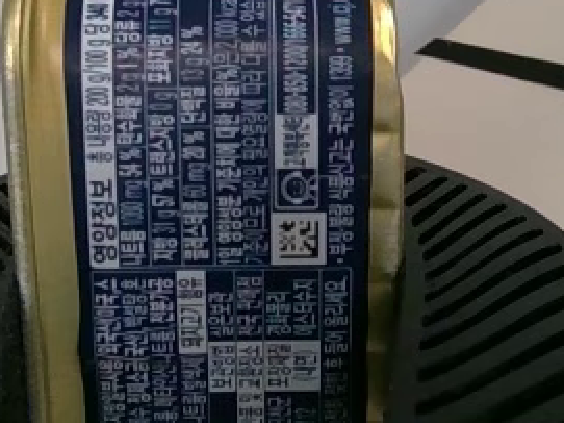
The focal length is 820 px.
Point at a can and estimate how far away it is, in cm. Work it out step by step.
Pixel: (204, 111)
Opposite edges: (18, 276), (400, 247)
Size in pixels = √((400 - 18)² + (276 - 247)²) = 383 px
Real size ≈ 4.7 cm
Distance = focal length · real size / size in pixels = 820 · 4.7 / 383 = 10.1 cm
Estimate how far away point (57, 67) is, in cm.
9.5
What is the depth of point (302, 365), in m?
0.103
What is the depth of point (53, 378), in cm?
10.1
